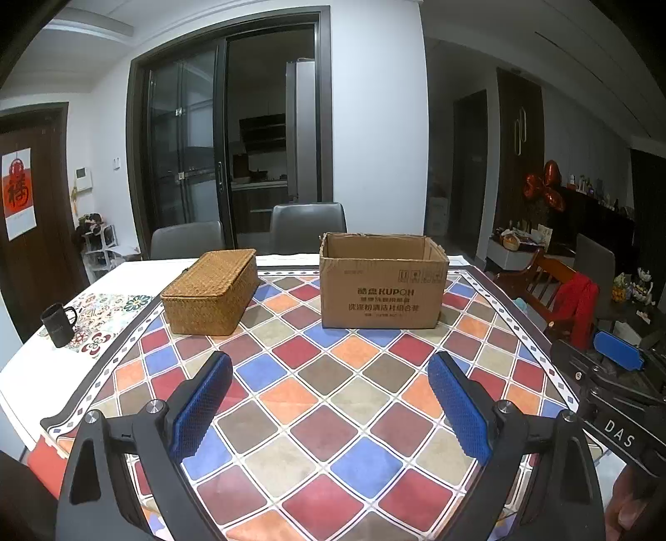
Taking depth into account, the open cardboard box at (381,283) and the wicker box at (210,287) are 32.7 cm apart.
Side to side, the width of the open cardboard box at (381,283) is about 23.0 cm.
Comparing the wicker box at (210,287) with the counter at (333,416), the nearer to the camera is the counter.
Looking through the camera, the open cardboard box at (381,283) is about 44.5 cm away.
